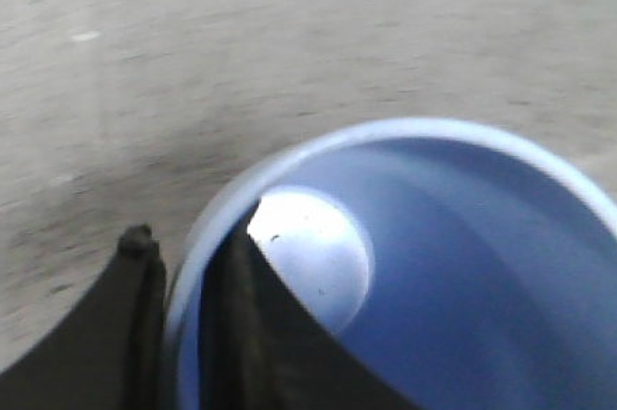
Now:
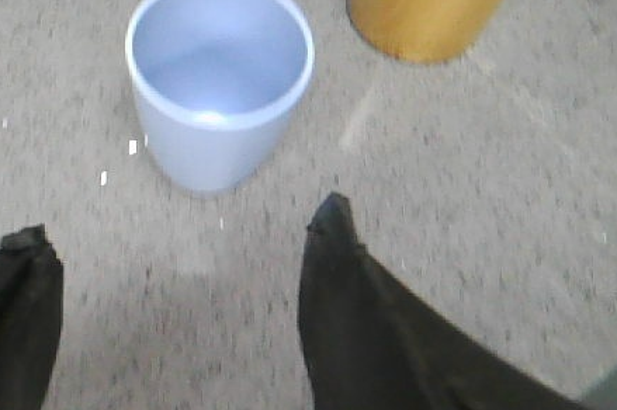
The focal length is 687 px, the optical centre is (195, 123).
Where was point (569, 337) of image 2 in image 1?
out of view
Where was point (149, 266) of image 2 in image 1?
out of view
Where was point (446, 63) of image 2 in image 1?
out of view
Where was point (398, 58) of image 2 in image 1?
out of view
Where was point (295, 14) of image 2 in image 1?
out of view
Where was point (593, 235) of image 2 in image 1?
out of view
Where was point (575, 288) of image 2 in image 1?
out of view
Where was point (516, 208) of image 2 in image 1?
out of view
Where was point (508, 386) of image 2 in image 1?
on the gripper
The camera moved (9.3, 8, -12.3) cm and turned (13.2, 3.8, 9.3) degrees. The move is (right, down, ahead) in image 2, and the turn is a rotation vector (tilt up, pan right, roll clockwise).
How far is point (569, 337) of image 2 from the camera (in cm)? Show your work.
Match in image 1: out of view, so can't triangulate
Depth ~ 33.6 cm
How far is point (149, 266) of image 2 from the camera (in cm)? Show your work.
Match in image 1: out of view, so can't triangulate
Depth ~ 34.6 cm
